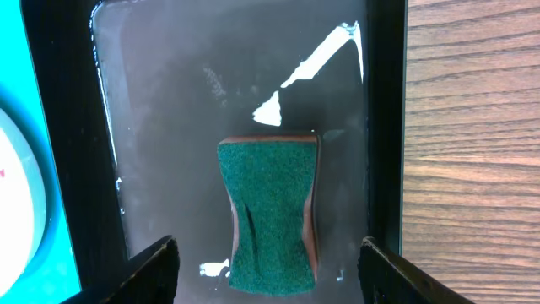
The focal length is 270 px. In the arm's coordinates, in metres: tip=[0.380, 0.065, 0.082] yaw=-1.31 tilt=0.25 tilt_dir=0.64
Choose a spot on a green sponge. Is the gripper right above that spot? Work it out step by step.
Green sponge: pixel (267, 164)
Where the gripper would land: (277, 194)
Error right in the picture ≈ -0.007 m
Error up in the picture ≈ 0.017 m
Picture right, in the arm's axes = (cos(yaw), sin(yaw)) = (cos(-1.31), sin(-1.31)) = (0.258, -0.966)
Picture up, in the arm's axes = (-sin(yaw), cos(yaw)) = (0.966, 0.258)
Move = error right × picture right + error up × picture up = -0.007 × (0.258, -0.966) + 0.017 × (0.966, 0.258) = (0.015, 0.011) m
Goal = tip + move = (0.380, 0.065) + (0.015, 0.011) = (0.395, 0.076) m
Length of the move = √(0.015² + 0.011²) = 0.019 m
Lined up (within 0.02 m)? 0.019 < 0.02, so yes
